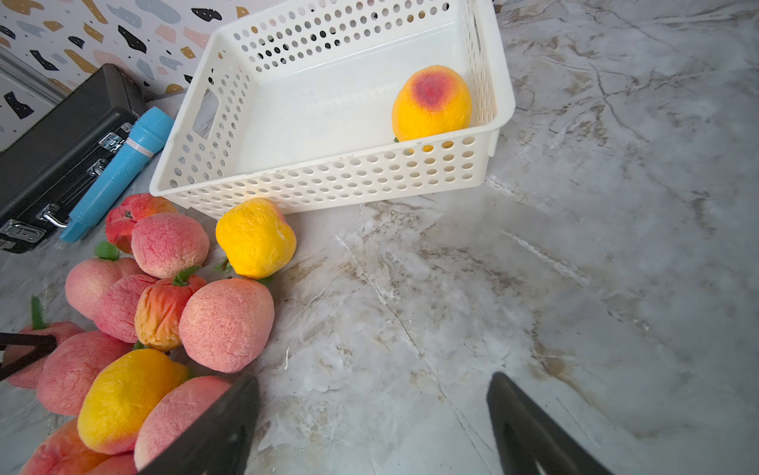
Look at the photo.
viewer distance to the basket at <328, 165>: 21.0 cm
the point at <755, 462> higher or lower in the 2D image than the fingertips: lower
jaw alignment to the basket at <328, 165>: left 3.8 cm and up 4.1 cm
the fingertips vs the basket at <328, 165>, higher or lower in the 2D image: lower
